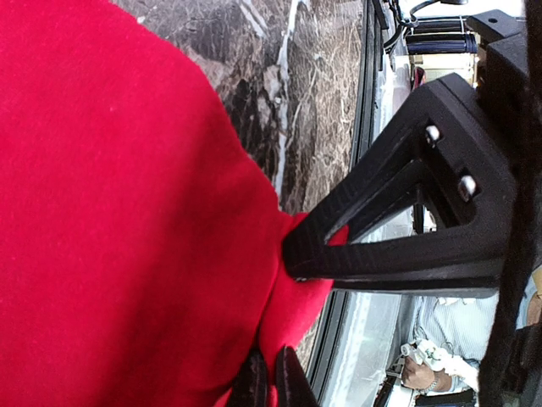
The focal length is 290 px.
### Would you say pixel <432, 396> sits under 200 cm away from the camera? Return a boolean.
true

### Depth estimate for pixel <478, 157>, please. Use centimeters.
I'd estimate 6.6 cm.

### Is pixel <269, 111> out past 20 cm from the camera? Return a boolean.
false

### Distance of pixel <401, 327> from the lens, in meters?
I'd say 0.747 m.

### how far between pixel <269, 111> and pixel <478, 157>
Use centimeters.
Just about 7.1 cm.

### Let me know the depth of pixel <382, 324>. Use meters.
It's roughly 0.358 m from the lens.

